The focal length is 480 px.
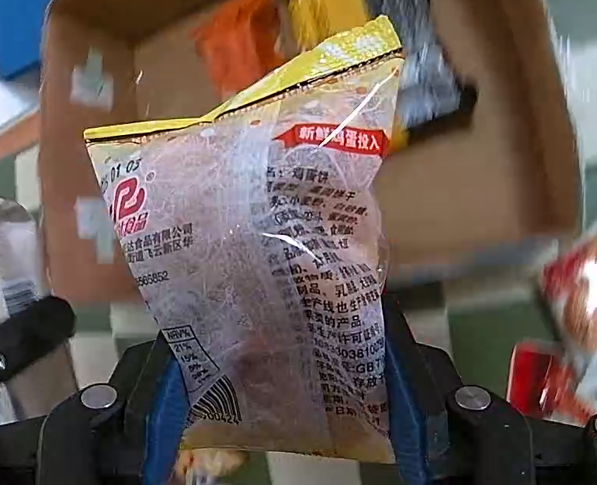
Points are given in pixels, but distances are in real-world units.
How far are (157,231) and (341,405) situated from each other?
0.054 m

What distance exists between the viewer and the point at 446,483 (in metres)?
0.068

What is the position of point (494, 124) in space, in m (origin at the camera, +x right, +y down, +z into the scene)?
(0.124, -0.072, 0.277)

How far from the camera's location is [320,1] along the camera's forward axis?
28.5 cm

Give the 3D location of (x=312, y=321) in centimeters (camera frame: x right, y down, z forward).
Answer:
(0.3, 1.6, 9.3)

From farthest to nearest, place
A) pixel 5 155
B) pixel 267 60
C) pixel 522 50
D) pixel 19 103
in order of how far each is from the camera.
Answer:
pixel 19 103 → pixel 5 155 → pixel 267 60 → pixel 522 50

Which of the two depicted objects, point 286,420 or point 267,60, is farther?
point 267,60

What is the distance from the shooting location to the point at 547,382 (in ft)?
0.899

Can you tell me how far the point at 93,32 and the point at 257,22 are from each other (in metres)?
0.168

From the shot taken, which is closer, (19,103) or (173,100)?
(173,100)

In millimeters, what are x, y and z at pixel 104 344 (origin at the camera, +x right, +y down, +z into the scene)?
(-197, 109, 455)

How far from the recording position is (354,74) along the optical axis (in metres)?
0.097

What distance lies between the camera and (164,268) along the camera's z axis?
0.297 feet

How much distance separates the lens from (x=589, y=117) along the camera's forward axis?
257mm

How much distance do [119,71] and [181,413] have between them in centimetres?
38.6

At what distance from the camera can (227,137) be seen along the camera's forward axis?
0.091 m

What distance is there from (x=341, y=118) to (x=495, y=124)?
223mm

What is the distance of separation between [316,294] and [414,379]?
2.5 centimetres

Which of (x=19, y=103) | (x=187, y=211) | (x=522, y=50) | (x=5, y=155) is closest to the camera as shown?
(x=187, y=211)

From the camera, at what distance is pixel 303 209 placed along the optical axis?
89mm

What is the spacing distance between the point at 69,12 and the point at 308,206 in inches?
14.65

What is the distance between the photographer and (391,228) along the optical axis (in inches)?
12.25

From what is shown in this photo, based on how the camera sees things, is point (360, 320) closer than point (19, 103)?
Yes
